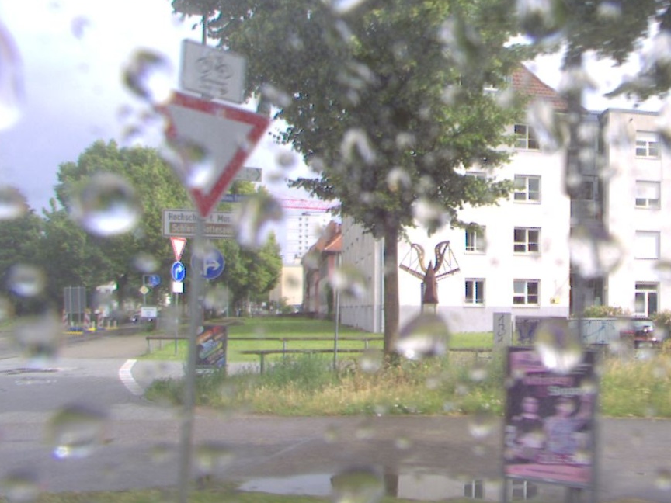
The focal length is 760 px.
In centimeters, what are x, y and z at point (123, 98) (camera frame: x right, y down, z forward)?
(-121, -86, 494)

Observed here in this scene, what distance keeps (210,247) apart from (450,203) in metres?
4.60

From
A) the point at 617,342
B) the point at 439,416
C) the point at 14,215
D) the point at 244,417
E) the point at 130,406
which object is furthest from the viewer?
the point at 14,215

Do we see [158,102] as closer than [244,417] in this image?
Yes

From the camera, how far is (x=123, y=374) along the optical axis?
18915 mm

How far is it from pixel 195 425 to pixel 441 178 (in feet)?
21.1

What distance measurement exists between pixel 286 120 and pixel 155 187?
94 centimetres

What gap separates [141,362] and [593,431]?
1977 centimetres

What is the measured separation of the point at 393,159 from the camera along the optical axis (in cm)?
1277

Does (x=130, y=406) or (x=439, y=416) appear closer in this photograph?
(x=439, y=416)

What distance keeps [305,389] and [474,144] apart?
16.5ft

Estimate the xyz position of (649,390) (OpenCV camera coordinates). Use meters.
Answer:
(4.67, 1.98, 10.69)

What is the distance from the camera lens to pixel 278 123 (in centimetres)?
565

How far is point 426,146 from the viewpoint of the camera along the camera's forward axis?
13.8 m

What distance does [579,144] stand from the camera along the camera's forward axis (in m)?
4.91

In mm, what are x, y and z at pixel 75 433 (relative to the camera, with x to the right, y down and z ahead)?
(-3175, 2210, 10232)

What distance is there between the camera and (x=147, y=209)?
502 cm

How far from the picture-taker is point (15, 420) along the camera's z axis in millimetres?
11478

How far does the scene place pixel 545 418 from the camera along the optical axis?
16.0 feet

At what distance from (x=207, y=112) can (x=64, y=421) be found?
744cm

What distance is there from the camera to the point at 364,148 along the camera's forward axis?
12631mm

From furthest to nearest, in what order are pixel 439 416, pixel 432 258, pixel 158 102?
pixel 432 258 > pixel 439 416 > pixel 158 102

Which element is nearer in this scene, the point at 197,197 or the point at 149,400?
the point at 197,197
